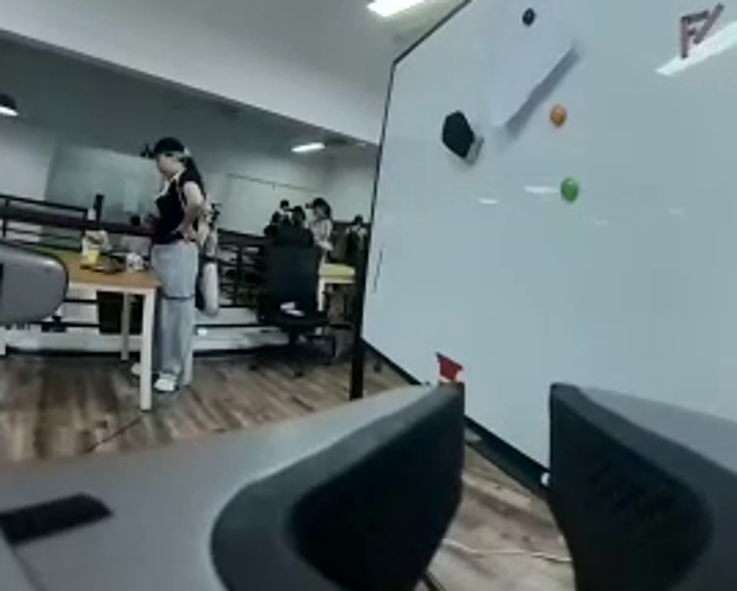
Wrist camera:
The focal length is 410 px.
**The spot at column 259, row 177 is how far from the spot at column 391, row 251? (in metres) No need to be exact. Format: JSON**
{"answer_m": 4.45}

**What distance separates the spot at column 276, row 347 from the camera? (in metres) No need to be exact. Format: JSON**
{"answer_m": 4.20}

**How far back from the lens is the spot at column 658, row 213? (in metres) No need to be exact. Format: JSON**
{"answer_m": 0.37}

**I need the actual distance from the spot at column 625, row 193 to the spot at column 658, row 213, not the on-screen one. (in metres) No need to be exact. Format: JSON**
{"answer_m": 0.05}

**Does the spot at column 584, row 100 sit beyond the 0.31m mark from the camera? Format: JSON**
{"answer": true}

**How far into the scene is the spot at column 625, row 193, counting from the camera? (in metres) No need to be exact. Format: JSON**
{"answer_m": 0.41}

